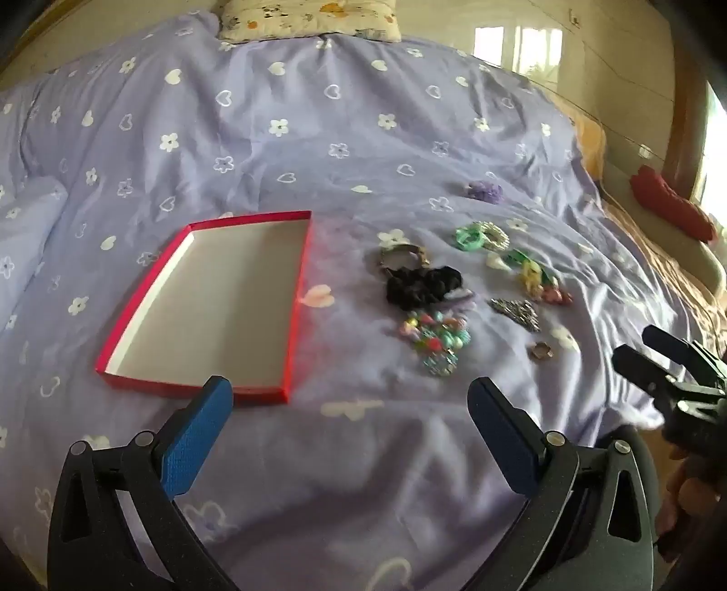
A string stretched from point (373, 180) to point (554, 279) would measure 36.7 centimetres.
Point (540, 118) lies at roughly 54.7 centimetres from the camera.
As far as I can tell, point (496, 503) is 12.9 centimetres from the camera.
Point (271, 156) lies at roughly 51.6 centimetres from the camera.
The camera is separated from point (373, 180) by 50.6 centimetres.
distance from point (540, 118) to point (523, 321) is roughly 71.3 centimetres
From the viewpoint of this photo, point (523, 321) is 26.7 centimetres away.
